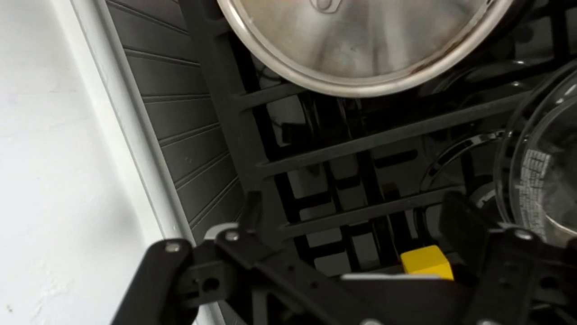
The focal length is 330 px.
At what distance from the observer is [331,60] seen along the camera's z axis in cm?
21.2

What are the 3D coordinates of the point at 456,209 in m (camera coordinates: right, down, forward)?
(0.073, 0.020, 0.147)

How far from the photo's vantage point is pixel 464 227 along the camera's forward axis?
14.0 cm

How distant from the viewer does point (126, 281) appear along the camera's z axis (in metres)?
0.241

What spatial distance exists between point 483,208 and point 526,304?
0.219 m

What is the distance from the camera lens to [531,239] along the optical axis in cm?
11.3

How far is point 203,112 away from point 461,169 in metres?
0.312

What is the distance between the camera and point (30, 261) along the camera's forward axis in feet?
0.576

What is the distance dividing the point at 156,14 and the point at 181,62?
0.058 metres

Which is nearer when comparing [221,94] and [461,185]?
[221,94]

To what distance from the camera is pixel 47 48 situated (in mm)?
220

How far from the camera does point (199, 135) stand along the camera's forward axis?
0.406m

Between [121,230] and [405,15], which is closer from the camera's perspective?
[405,15]

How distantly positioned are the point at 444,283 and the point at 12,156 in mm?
216

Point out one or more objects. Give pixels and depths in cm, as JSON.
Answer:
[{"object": "white wall", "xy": [68, 136], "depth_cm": 21.9}]

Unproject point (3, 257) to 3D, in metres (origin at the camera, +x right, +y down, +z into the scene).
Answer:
(-0.141, 0.046, 0.163)

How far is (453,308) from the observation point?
0.085 meters

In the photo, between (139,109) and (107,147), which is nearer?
(107,147)
